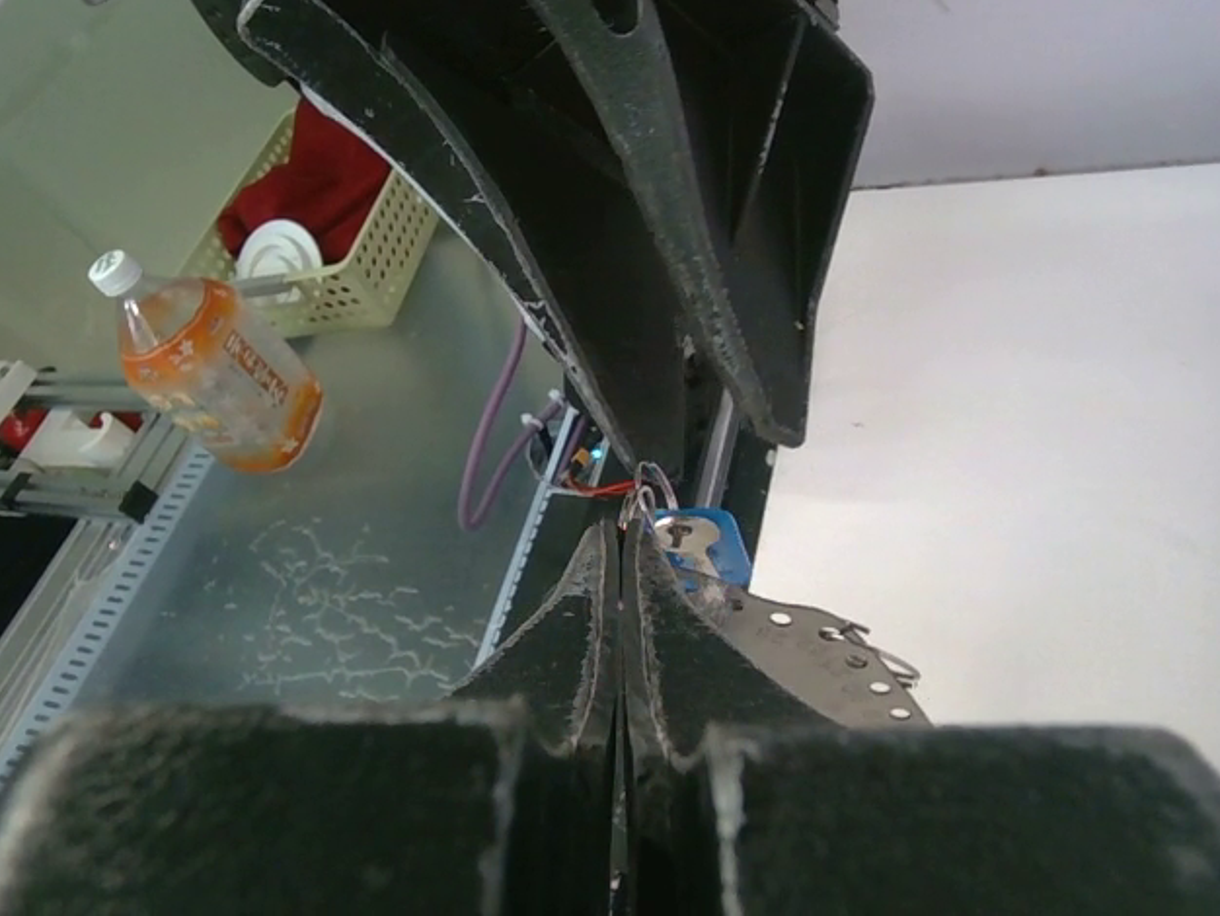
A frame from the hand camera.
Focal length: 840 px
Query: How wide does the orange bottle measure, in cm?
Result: ~9.8 centimeters
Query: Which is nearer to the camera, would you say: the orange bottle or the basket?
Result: the orange bottle
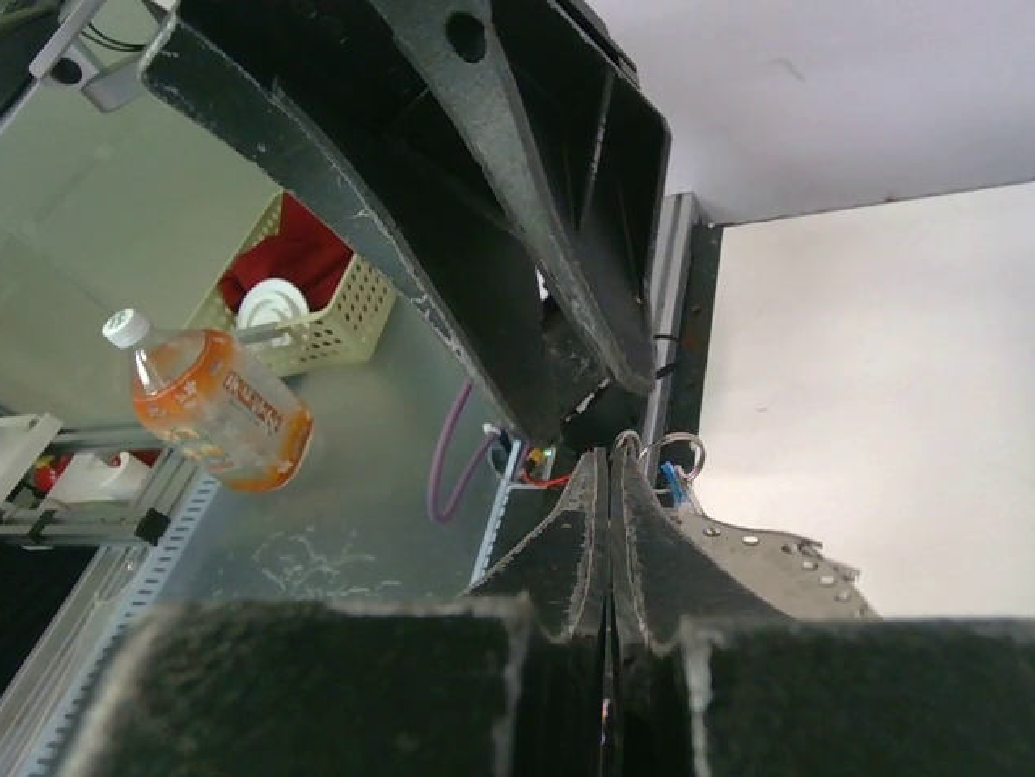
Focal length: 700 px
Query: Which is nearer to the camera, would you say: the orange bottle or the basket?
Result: the orange bottle
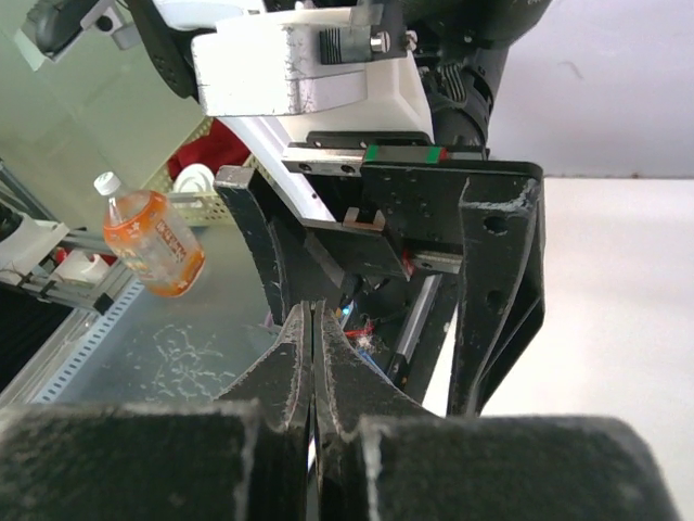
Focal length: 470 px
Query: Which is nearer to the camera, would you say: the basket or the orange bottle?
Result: the orange bottle
